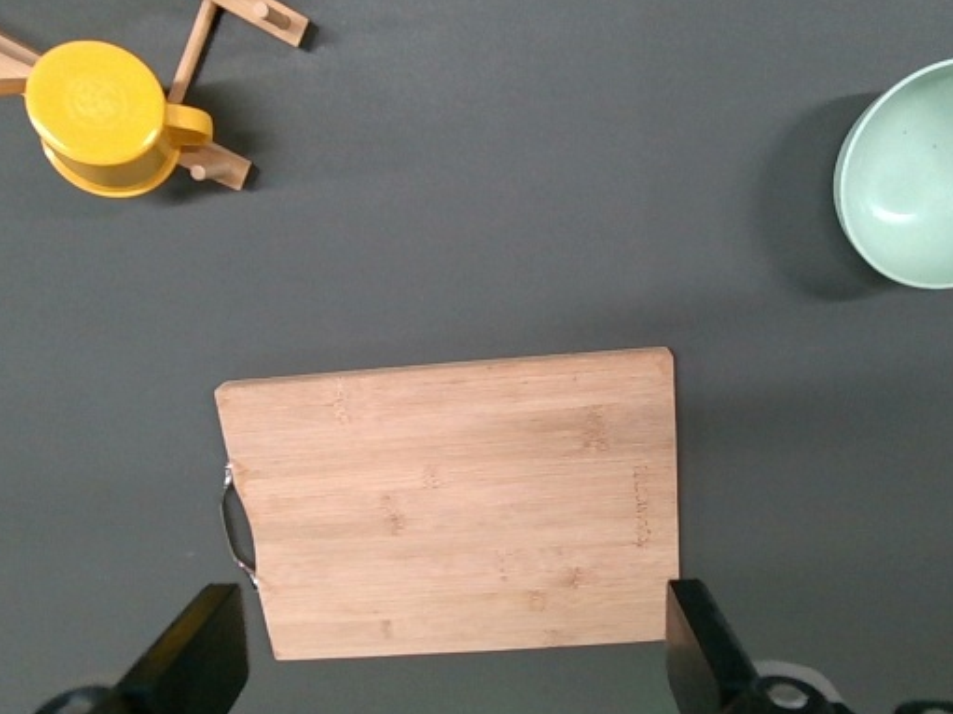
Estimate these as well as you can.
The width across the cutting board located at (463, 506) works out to 12.8 inches.
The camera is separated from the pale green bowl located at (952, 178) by 18.5 inches.
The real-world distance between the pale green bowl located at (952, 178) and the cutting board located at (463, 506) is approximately 15.9 inches.
